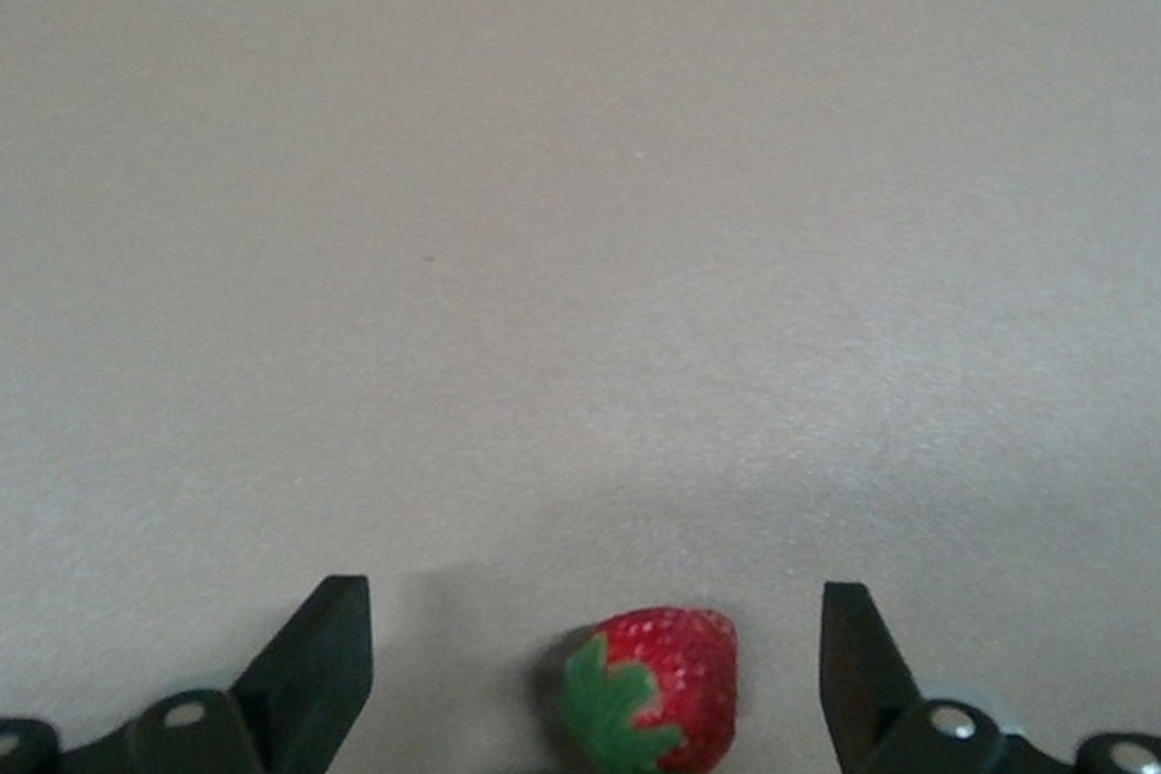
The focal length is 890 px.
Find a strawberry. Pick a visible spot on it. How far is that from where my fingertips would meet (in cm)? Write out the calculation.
Where the fingertips would meet: at (596, 641), depth ≈ 16.4 cm
Strawberry: at (652, 679), depth ≈ 14.3 cm
Forward = object depth − fingertip depth = 14.3 − 16.4 = -2.1 cm
Right of the fingertips ≈ 1.0 cm
Down from the fingertips ≈ -0.2 cm
Total distance = √(forward² + right² + down²) = √((-2.1)² + 1.0² + (-0.2)²) = 2.3 cm
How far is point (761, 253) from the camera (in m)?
0.199
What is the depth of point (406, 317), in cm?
18.0
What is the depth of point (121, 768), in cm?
10.4
